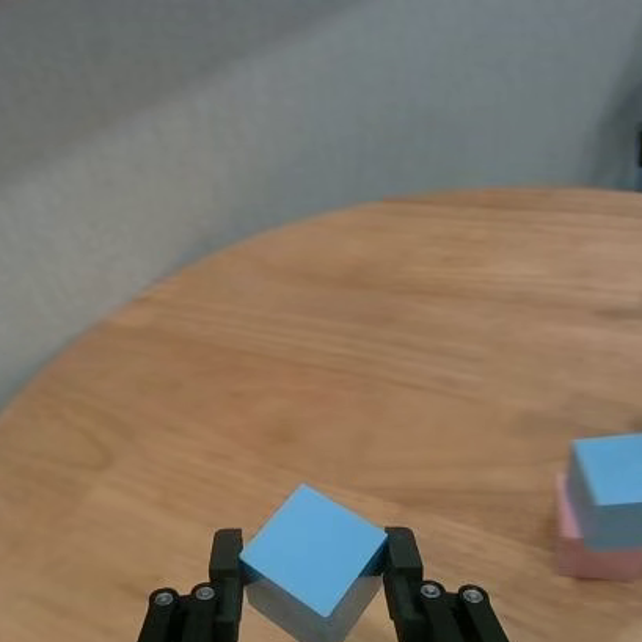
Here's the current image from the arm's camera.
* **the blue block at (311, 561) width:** 3.8 centimetres
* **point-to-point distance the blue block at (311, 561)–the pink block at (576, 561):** 13.9 centimetres
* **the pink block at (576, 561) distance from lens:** 24.2 centimetres
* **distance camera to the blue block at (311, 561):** 16.0 centimetres
